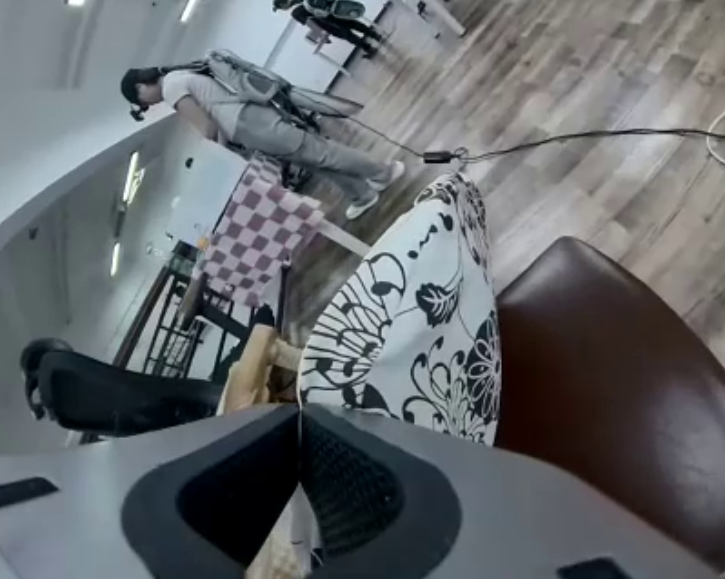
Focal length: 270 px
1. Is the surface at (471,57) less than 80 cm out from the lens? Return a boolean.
False
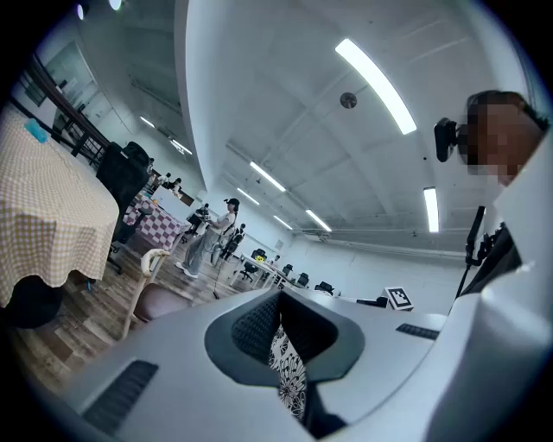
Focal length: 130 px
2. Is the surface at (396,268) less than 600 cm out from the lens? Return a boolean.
True
